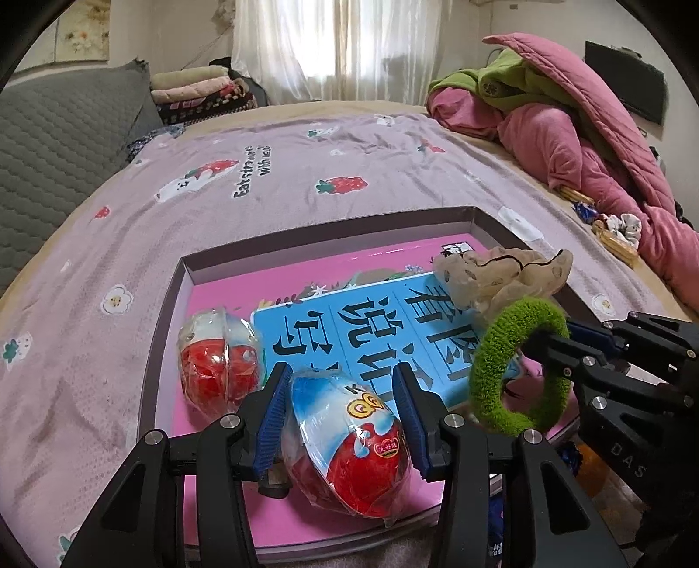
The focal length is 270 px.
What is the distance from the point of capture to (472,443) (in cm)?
6.5

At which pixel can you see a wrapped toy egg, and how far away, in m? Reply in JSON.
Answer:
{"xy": [350, 441], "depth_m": 0.086}

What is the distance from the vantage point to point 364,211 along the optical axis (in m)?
0.308

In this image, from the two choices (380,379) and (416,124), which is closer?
(380,379)

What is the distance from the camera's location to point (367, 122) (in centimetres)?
63.8

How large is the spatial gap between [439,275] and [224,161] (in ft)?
1.562

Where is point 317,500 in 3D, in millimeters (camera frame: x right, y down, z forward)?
(-11, 78, 84)

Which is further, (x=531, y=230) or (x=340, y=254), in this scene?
(x=531, y=230)

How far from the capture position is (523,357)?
6.13 inches

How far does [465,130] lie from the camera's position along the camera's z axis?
68.6 centimetres

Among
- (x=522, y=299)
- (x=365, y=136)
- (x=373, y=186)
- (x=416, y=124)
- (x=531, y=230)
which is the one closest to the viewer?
(x=522, y=299)

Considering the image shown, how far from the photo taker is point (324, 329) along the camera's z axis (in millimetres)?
185

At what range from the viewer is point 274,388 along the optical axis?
0.097 meters

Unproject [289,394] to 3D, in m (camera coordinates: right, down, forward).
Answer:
(-0.023, 0.039, 0.104)

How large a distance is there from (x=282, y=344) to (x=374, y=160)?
0.392 meters

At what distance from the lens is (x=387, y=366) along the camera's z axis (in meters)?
0.160

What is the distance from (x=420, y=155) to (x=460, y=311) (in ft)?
1.300

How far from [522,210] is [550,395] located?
12.70 inches
